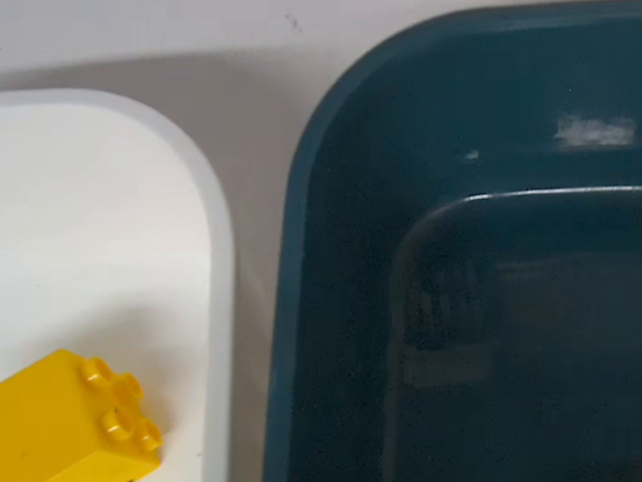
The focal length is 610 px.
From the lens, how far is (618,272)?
0.184 metres

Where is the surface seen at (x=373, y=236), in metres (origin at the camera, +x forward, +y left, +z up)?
(0.188, -0.017, 0.001)

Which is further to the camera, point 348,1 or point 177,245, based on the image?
point 348,1

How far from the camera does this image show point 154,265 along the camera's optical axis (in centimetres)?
22.4

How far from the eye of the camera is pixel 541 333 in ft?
0.598

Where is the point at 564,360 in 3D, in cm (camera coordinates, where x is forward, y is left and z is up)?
(17.7, -7.6, -3.4)

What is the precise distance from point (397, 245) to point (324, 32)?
0.097 metres

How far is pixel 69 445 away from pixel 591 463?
0.479 ft

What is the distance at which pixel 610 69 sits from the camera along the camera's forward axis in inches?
6.36

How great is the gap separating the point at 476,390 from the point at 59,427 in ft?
0.383

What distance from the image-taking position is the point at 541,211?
19.7 centimetres

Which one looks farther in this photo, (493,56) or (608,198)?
(608,198)

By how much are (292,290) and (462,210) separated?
0.276 feet

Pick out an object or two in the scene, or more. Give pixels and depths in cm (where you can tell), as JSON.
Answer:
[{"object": "yellow brick", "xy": [39, 444], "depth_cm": 17.6}, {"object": "dark blue tray", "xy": [340, 287]}]

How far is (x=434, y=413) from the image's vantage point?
18.0 centimetres

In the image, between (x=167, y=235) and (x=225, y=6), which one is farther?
(x=225, y=6)

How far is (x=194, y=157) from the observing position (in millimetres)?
162

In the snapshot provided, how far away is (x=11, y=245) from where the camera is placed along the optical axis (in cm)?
23.5
